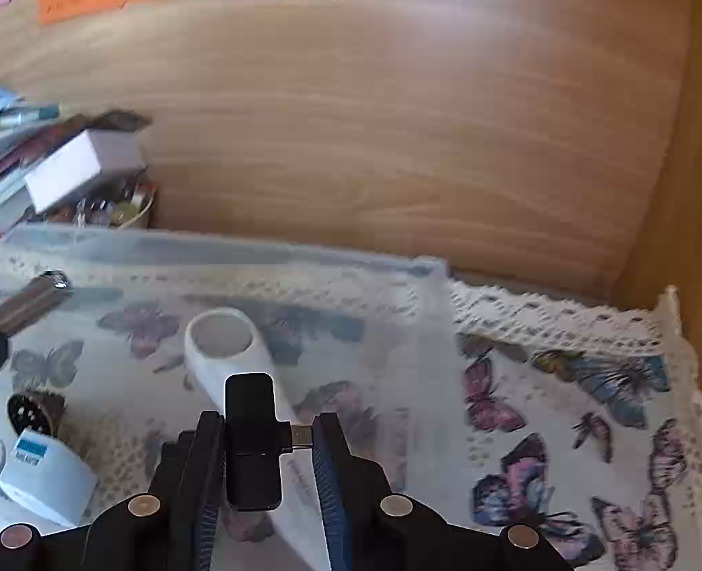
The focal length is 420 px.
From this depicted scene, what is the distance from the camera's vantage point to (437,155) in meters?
0.299

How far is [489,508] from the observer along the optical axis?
6.83 inches

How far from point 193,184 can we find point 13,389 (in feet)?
0.698

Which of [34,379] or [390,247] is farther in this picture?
[390,247]

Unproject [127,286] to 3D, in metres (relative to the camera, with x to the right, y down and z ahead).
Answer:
(-0.155, -0.001, 0.265)

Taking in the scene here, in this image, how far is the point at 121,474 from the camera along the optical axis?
16.0cm

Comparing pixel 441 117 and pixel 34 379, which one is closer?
pixel 34 379

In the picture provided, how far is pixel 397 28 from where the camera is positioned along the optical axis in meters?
0.246

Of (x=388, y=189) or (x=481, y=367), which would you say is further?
(x=388, y=189)

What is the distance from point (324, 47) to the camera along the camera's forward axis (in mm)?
258

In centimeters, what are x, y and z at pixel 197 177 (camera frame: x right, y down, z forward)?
(-12.2, -9.1, 31.9)

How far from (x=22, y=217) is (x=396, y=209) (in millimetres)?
297

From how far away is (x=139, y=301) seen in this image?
257mm

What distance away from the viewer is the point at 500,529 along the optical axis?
165 mm

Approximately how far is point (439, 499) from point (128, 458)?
5.92 inches

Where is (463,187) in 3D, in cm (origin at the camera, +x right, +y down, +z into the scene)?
(8.8, -7.5, 31.2)

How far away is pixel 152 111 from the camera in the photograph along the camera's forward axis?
0.286m

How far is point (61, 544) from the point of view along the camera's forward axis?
5.5 centimetres

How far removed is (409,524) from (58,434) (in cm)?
19.0

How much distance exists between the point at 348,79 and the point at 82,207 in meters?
0.214

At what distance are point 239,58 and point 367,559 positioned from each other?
0.988 feet
